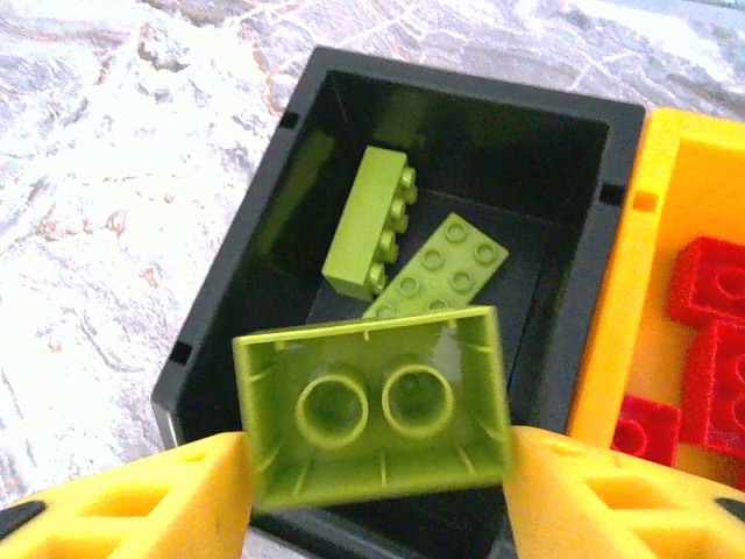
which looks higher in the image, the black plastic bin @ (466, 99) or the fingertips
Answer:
In the image, the black plastic bin @ (466, 99) appears higher than the fingertips.
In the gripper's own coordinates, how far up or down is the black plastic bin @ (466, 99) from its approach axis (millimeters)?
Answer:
Go 61 mm up.
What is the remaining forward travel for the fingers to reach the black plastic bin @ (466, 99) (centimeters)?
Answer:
The black plastic bin @ (466, 99): 10.4 cm.
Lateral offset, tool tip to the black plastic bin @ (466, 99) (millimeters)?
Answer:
Around 32 mm to the right.
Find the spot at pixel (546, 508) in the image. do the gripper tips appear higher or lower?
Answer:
The gripper tips are higher in the image.
